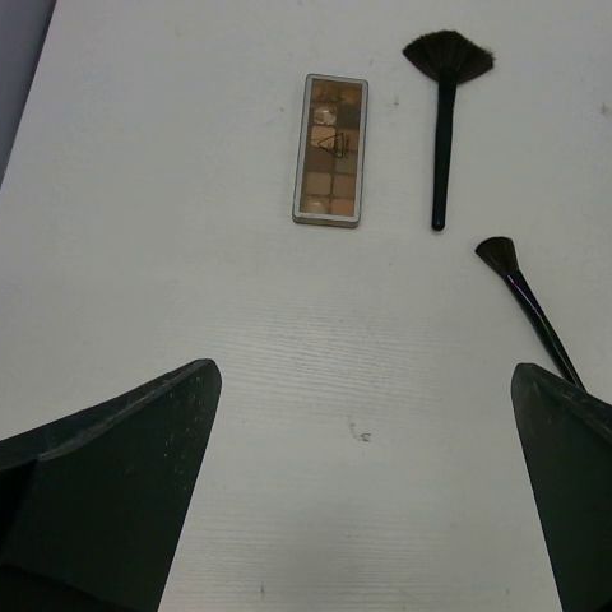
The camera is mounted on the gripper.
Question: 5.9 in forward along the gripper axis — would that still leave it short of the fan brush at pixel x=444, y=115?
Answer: yes

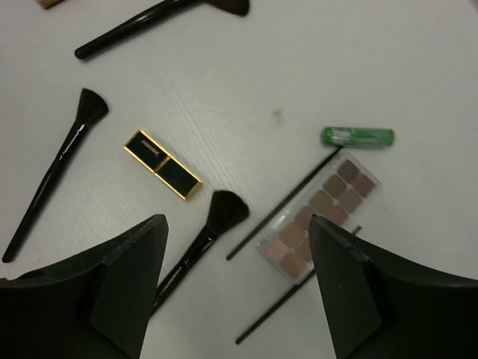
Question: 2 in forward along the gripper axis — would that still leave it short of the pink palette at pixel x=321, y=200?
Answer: yes

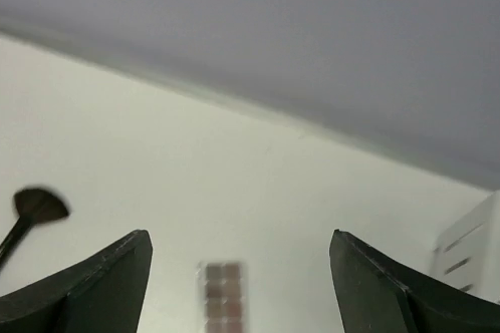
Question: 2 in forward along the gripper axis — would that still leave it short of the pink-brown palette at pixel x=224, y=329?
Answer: yes

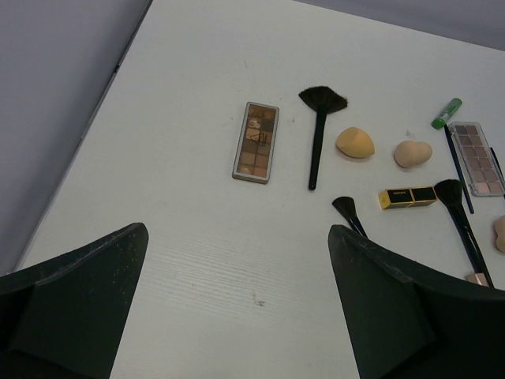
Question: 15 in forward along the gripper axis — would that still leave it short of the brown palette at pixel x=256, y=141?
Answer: no

